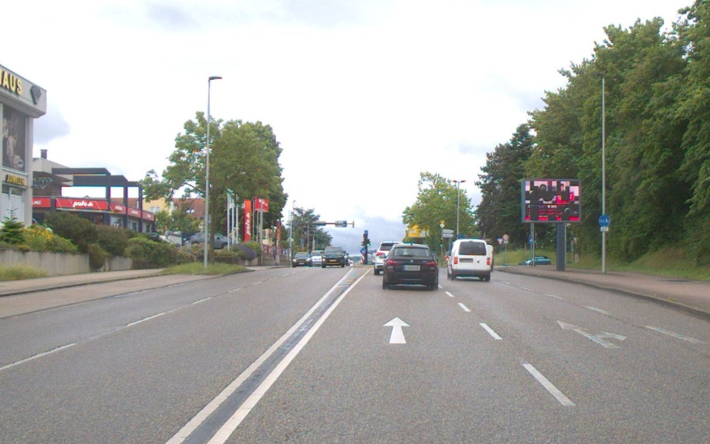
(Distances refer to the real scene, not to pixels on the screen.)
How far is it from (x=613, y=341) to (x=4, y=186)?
45575mm

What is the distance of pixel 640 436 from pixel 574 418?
0.86 metres

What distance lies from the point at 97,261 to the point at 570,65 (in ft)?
130

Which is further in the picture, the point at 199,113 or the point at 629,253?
the point at 629,253

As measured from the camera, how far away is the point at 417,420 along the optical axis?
8062mm

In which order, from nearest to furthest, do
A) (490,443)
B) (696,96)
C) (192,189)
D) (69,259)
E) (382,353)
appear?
(490,443)
(382,353)
(696,96)
(69,259)
(192,189)

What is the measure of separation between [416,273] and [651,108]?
2304 cm

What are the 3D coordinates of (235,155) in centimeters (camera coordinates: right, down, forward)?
(-679, -360, 5326)

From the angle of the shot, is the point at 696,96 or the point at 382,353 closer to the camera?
the point at 382,353

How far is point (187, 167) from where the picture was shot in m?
54.2

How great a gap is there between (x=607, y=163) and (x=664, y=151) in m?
10.2

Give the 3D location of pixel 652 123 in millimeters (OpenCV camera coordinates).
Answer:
(15167, -4774, 46086)

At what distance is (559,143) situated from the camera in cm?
6755

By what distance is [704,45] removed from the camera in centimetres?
4215

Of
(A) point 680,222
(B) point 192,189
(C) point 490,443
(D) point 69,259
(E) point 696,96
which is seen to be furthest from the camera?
(B) point 192,189

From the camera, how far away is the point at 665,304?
24.2m

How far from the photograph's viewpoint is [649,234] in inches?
2297

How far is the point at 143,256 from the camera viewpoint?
61263 millimetres

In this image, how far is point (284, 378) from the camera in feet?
33.9

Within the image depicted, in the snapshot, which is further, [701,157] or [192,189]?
[192,189]

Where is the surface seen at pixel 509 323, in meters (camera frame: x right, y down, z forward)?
(2.98, 1.88, 17.64)

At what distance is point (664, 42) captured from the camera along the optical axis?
49.1 m

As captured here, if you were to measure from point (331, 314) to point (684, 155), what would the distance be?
110ft
